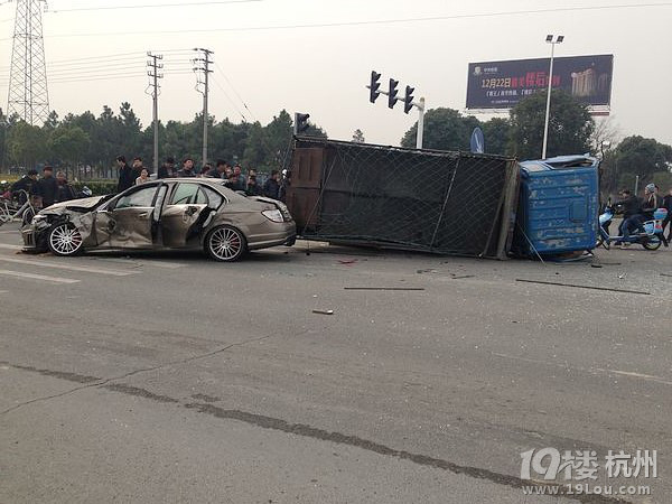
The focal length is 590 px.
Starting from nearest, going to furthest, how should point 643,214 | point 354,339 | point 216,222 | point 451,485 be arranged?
point 451,485, point 354,339, point 216,222, point 643,214

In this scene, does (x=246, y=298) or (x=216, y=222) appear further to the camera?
(x=216, y=222)

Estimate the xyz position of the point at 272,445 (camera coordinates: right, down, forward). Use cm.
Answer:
(-39, 120, 368)

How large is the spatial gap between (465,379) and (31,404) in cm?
330

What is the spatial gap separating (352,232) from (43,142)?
6323 centimetres

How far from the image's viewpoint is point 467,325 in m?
6.66

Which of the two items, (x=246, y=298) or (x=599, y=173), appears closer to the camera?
(x=246, y=298)

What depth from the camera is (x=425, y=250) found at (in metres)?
12.3

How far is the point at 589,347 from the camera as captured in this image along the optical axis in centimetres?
588

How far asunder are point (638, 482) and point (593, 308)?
469 centimetres

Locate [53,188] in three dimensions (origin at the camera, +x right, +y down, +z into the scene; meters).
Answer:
(-7.17, -1.60, 15.06)

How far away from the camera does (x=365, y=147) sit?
12430 mm

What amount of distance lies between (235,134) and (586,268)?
229 feet

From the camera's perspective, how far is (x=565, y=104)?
51.4 m

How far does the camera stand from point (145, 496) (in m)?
3.09

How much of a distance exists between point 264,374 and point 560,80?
66.7 metres

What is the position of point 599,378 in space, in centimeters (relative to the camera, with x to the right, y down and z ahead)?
(222, 106, 501)

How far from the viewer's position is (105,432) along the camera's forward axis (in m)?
3.81

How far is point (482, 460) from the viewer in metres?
3.52

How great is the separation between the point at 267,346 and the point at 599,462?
10.3 feet

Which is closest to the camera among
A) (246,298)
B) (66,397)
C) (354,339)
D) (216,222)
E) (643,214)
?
(66,397)

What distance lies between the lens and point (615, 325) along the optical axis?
6797 millimetres

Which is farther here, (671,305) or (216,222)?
(216,222)
